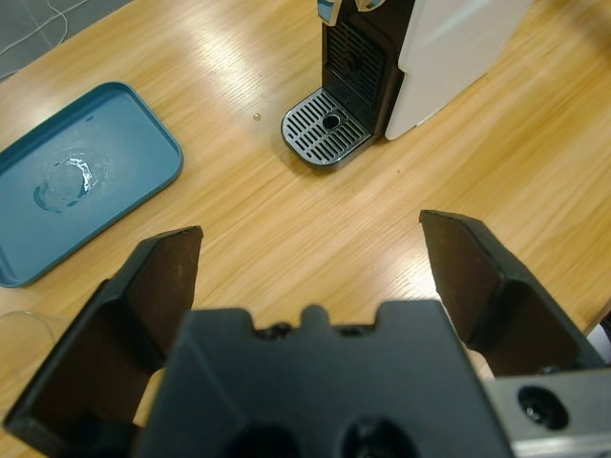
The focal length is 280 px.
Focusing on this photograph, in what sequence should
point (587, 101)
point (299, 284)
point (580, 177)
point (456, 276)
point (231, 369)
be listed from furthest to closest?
1. point (587, 101)
2. point (580, 177)
3. point (299, 284)
4. point (456, 276)
5. point (231, 369)

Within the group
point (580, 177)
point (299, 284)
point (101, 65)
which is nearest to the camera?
point (299, 284)

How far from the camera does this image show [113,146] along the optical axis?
1.088 ft

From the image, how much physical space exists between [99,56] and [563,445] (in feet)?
1.778

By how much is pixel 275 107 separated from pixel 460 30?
20.4 centimetres

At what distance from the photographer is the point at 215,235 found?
0.997 ft

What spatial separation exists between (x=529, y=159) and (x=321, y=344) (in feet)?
1.248

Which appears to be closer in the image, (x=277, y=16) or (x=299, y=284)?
(x=299, y=284)

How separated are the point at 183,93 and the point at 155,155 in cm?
9.2

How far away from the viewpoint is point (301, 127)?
0.306m

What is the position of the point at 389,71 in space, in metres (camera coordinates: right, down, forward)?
(0.063, -0.141, 0.227)

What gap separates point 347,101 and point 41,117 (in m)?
0.382

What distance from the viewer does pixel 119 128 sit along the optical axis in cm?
33.8

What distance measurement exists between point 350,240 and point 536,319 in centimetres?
23.2

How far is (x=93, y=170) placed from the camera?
12.77 inches

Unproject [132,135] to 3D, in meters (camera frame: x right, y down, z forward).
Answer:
(-0.213, -0.132, 0.335)

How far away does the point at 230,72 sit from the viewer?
360mm

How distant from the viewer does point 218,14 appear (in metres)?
0.386

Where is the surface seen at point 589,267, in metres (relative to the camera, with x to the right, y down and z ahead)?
(0.285, 0.021, 0.285)

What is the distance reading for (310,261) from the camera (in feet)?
0.964

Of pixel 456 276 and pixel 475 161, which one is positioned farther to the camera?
pixel 475 161

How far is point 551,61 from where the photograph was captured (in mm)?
355

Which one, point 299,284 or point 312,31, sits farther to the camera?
point 312,31
